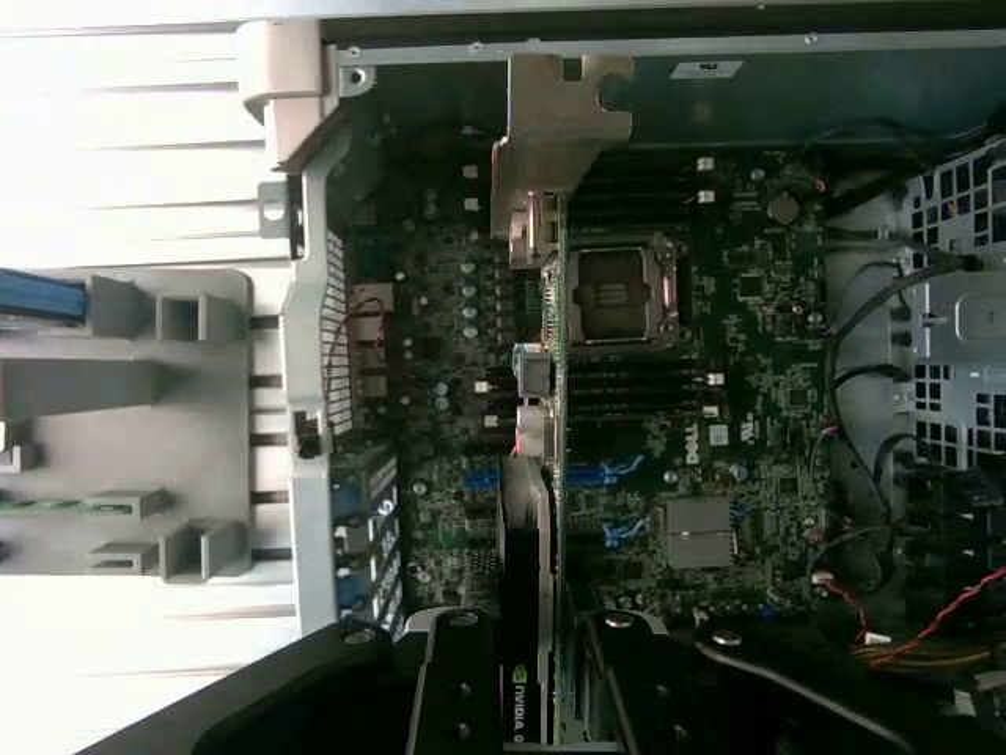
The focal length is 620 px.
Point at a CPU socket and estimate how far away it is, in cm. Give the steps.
Pixel: (620, 283)
Edge pixels: (625, 243), (625, 345)
Size in the image = 345 - 243 = 102 px
Real size ~ 6.5 cm
Depth = focal length * real size / size in the image = 620 * 6.5 / 102 = 39.5 cm
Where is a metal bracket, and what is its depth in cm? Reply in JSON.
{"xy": [560, 126], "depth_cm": 11.9}
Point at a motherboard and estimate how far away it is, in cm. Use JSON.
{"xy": [686, 298], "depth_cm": 40.2}
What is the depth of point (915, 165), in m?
0.40
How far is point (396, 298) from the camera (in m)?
0.40
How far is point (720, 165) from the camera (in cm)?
39.9
